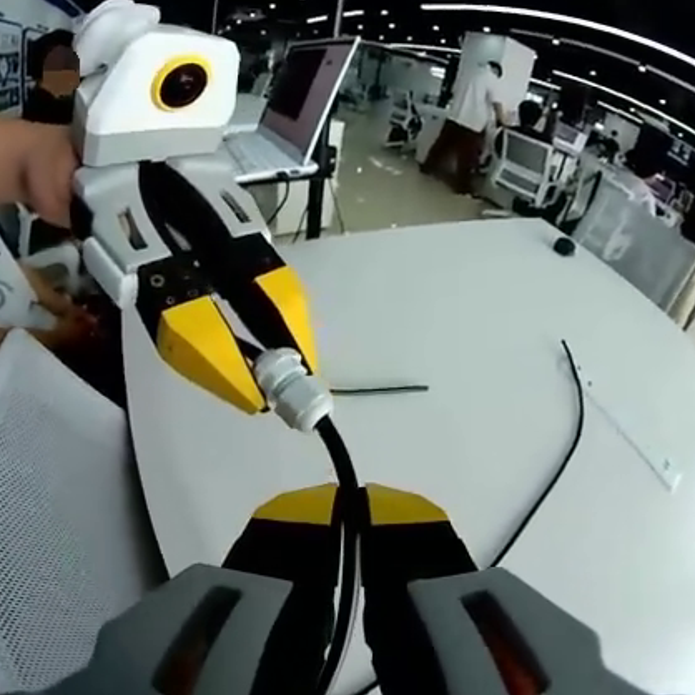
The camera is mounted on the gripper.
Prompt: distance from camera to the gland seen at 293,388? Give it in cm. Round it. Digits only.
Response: 12

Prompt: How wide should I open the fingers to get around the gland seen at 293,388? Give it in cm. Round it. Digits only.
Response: 2

